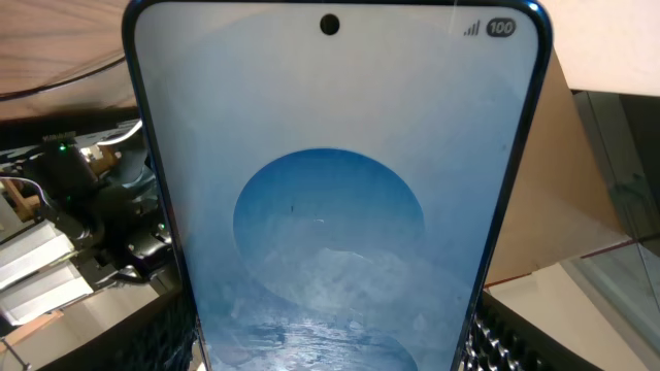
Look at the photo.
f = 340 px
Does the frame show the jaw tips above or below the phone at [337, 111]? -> below
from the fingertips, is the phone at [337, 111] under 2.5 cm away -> nope
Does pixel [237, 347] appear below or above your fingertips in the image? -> below
